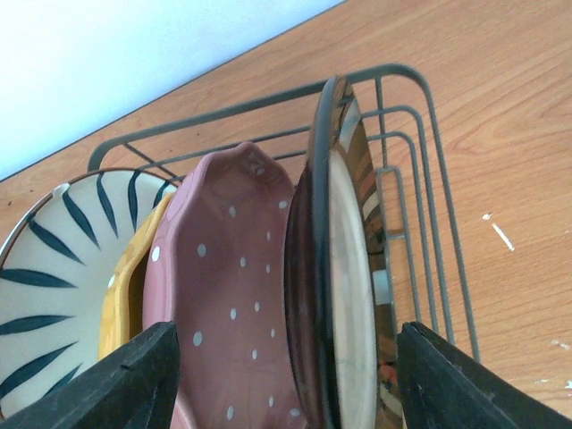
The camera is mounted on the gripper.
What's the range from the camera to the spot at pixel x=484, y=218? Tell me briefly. From the viewpoint of this photo, the spot at pixel x=484, y=218 is 27.3 centimetres away.
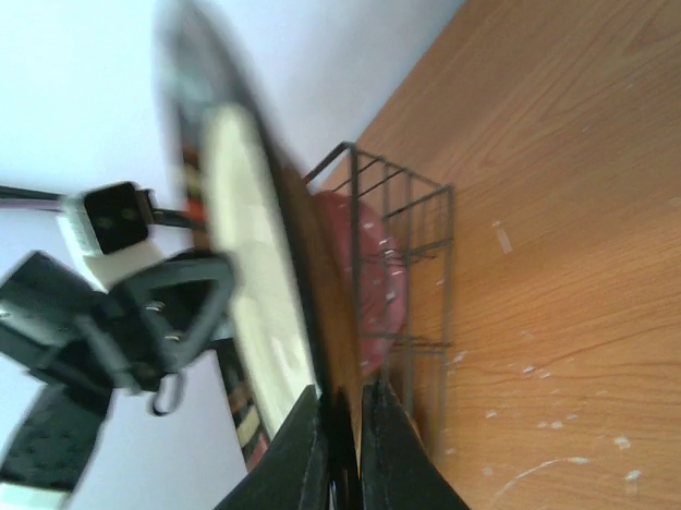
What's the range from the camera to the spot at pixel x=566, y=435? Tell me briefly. From the viewpoint of this photo, the spot at pixel x=566, y=435 is 28.8 centimetres away.
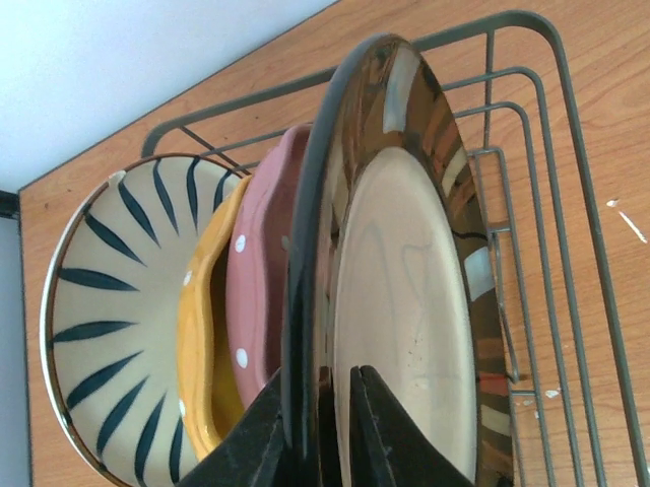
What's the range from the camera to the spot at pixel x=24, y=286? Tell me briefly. From the viewpoint of this photo, the spot at pixel x=24, y=286 is 50.1 centimetres away.
